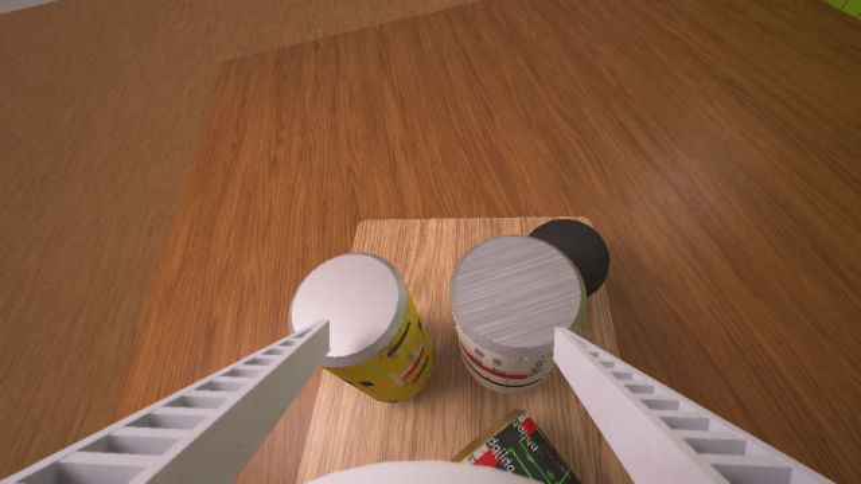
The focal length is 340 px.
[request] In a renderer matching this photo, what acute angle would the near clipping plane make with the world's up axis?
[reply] 56 degrees
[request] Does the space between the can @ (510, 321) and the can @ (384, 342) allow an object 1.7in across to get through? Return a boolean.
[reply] false
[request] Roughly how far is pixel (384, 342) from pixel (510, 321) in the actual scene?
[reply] 2.6in
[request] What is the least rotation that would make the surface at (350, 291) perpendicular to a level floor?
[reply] 90 degrees
